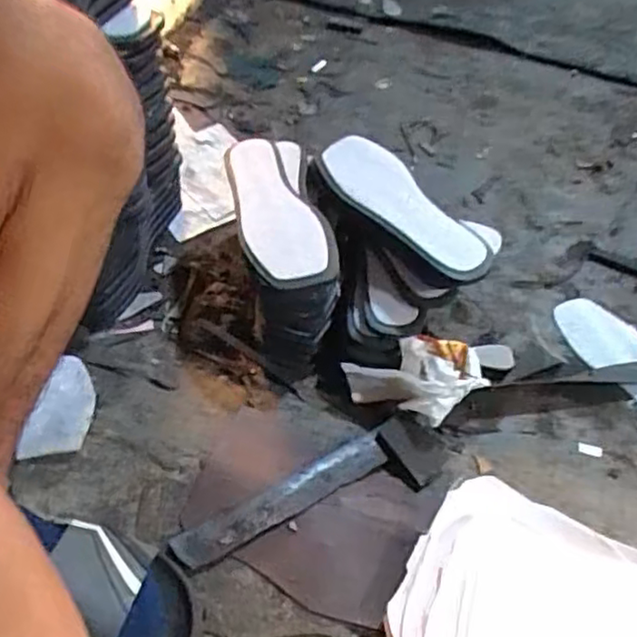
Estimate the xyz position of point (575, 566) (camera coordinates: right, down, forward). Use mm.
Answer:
(220, 212, 563)

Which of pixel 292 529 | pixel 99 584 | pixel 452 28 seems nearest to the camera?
pixel 99 584

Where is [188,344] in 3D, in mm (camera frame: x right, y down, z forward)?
(-156, 31, 789)

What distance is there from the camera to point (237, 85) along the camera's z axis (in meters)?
1.141

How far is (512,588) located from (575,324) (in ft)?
1.271

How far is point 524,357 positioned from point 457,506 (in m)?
0.262

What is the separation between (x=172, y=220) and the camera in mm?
929

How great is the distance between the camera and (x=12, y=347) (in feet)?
1.370

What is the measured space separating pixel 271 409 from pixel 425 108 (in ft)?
2.050

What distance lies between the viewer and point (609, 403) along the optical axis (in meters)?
0.769

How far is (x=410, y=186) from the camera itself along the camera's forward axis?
2.487 ft

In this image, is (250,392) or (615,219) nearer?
(250,392)

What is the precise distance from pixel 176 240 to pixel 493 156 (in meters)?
0.506

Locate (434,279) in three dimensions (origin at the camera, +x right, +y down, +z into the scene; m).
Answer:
(0.126, -0.042, 0.715)

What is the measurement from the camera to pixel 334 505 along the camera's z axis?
0.627 metres

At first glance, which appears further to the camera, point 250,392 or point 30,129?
point 250,392

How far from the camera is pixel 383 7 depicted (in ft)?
4.054

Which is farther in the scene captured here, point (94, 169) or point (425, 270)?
point (425, 270)

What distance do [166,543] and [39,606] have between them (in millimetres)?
266

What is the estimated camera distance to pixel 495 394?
76.6 centimetres

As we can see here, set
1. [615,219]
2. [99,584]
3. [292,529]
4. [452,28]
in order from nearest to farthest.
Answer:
[99,584]
[292,529]
[615,219]
[452,28]

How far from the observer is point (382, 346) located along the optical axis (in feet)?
2.392

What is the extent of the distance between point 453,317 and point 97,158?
0.556m
